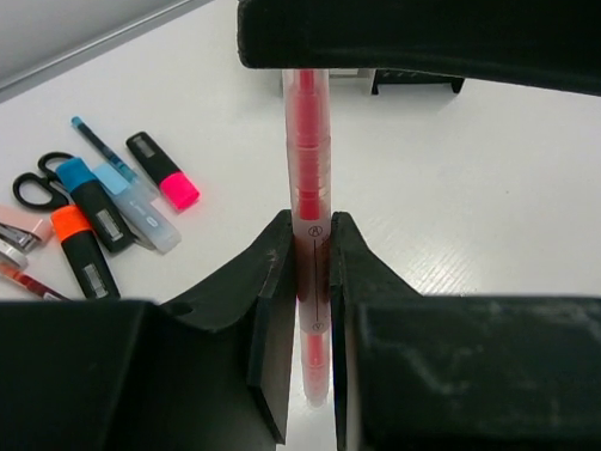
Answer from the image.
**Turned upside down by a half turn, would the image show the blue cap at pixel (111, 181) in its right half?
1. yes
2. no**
1.

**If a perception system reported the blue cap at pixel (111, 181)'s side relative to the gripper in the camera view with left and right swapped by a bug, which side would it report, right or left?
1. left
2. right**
2.

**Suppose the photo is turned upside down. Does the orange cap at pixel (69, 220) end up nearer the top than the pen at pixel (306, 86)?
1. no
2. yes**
2.

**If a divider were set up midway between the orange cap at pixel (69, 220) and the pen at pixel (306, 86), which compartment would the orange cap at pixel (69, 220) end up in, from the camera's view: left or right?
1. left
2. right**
1.

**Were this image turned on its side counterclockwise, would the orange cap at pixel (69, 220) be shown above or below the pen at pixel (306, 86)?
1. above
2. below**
2.

